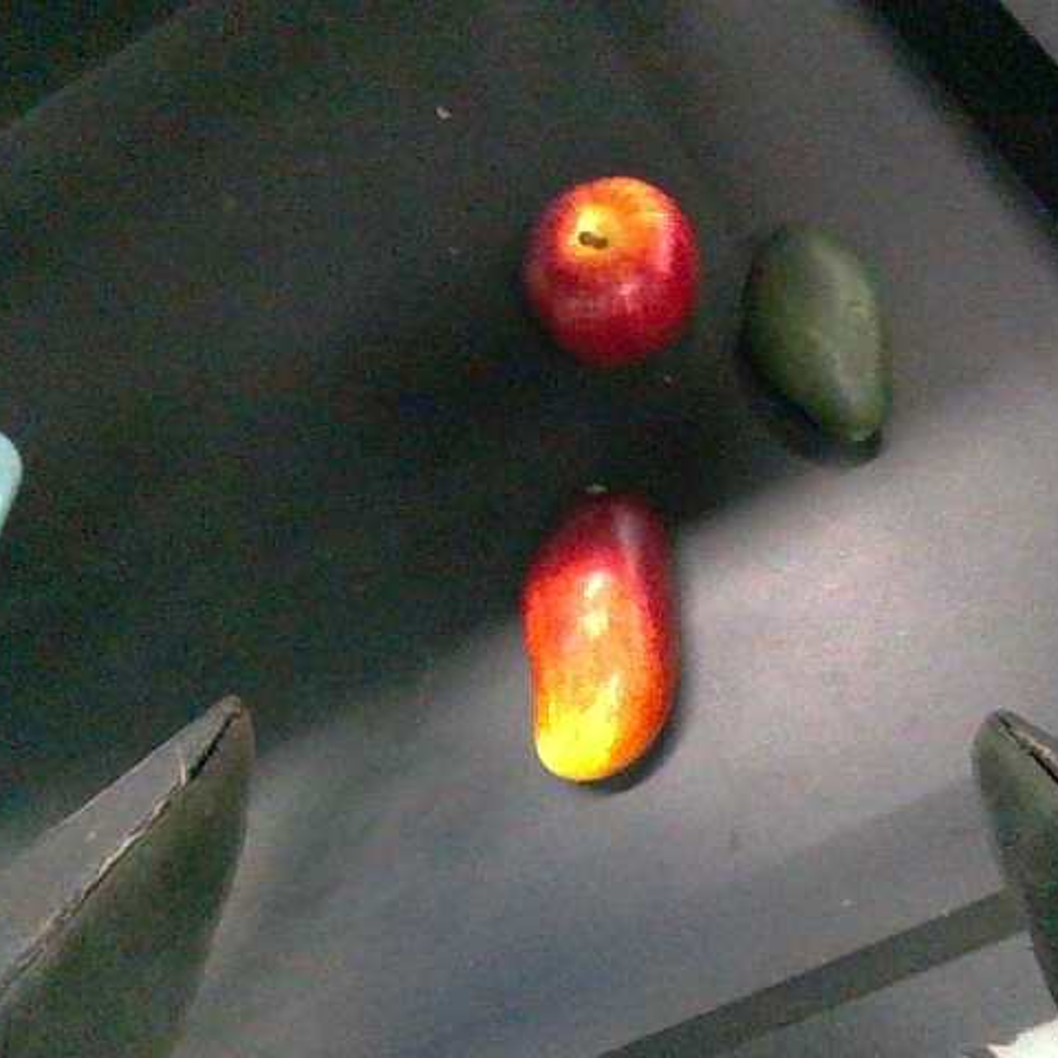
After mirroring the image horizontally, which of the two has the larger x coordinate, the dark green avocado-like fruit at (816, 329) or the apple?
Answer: The apple.
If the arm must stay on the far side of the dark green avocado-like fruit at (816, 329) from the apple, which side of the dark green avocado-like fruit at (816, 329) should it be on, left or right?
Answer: Right.
